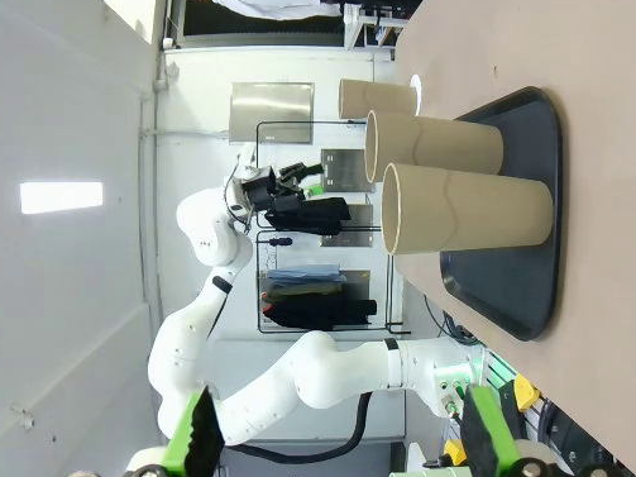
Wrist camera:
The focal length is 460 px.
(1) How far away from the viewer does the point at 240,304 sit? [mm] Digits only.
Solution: 4251
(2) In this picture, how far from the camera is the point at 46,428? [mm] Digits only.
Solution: 2137
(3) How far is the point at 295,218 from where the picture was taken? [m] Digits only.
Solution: 4.003
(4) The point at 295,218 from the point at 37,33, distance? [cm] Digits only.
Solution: 256.7
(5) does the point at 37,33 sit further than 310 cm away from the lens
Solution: no
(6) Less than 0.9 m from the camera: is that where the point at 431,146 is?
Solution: yes
